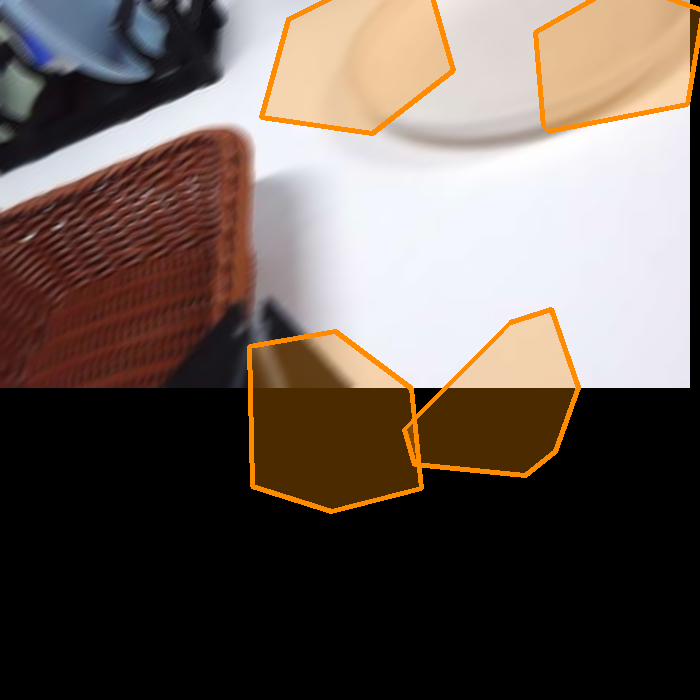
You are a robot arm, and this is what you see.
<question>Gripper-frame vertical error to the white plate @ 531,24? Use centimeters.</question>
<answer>0.7 centimeters up</answer>
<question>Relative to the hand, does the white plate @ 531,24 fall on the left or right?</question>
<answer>right</answer>
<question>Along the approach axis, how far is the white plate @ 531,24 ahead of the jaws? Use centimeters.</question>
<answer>roughly 33.3 centimeters</answer>
